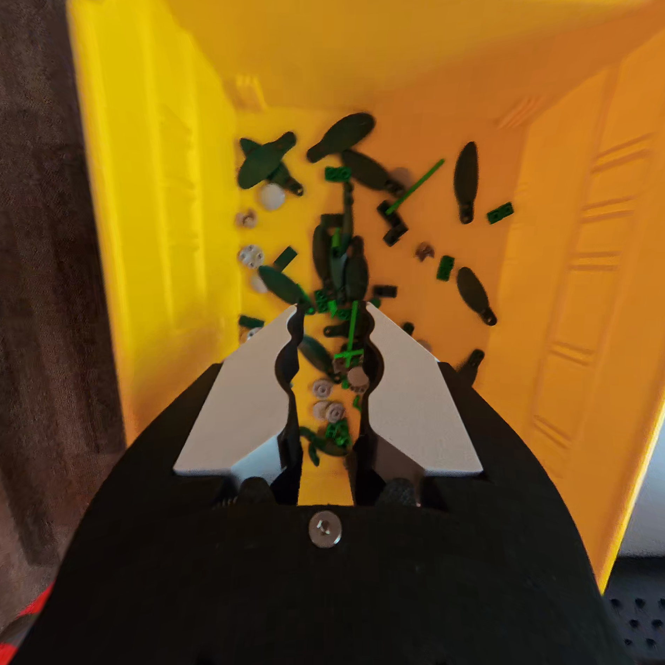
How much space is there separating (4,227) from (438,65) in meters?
1.27

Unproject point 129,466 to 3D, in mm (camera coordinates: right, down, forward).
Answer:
(-46, 31, 65)

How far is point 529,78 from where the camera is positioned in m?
0.14

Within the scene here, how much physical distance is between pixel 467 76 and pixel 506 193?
0.244 feet

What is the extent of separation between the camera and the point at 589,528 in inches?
5.43

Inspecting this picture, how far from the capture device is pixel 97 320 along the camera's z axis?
919mm

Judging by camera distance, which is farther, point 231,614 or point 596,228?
point 596,228

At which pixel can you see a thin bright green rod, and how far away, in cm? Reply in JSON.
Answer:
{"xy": [414, 186], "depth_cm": 18.0}

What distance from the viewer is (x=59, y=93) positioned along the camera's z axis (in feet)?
2.54

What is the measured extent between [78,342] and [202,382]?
1.16 meters

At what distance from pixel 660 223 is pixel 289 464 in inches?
6.57

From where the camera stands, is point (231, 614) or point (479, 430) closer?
point (231, 614)

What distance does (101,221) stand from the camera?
0.309ft

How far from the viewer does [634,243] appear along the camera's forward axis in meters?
0.12

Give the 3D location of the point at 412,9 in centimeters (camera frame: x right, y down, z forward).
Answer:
(3.1, -12.6, 11.1)

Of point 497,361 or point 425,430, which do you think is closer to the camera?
point 425,430

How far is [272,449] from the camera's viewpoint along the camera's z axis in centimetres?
6.9

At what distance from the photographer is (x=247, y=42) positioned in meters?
0.13

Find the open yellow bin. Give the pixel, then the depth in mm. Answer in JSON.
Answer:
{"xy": [398, 75], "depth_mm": 145}
